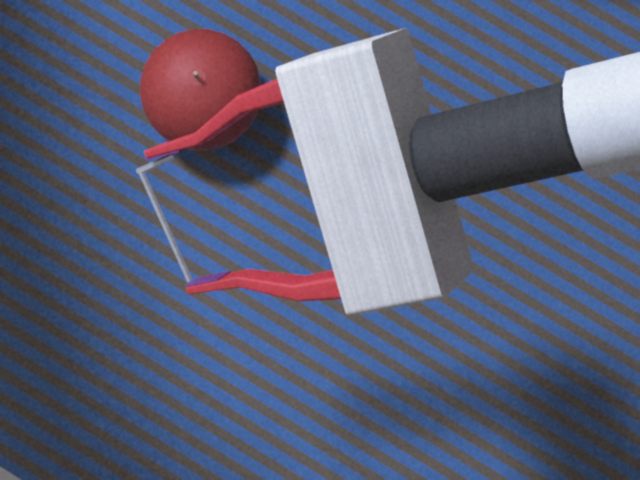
[INFO] the surface at x=563, y=220 depth (mm): 1003
[INFO] camera depth of the hex key at x=158, y=210 (mm): 774
[INFO] the surface at x=319, y=396 observed depth (mm): 988
[INFO] camera range to the surface at x=282, y=121 (mm): 1010
[INFO] Distance (the hex key at x=158, y=210, the surface at x=410, y=154) (mm): 145
[INFO] camera-nearest of the surface at x=476, y=201 and the surface at x=410, y=154: surface at x=410, y=154
